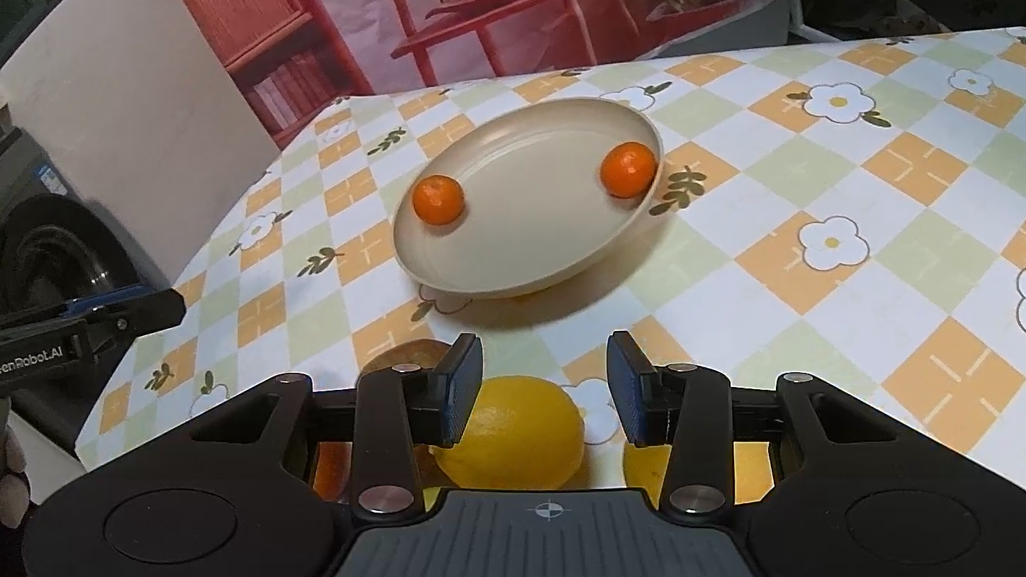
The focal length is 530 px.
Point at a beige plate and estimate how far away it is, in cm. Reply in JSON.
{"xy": [524, 249], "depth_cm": 34.3}
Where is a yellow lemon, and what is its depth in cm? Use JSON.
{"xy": [514, 432], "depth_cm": 19.3}
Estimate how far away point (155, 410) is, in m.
0.353
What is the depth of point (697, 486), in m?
0.060
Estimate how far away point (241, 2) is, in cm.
73.6
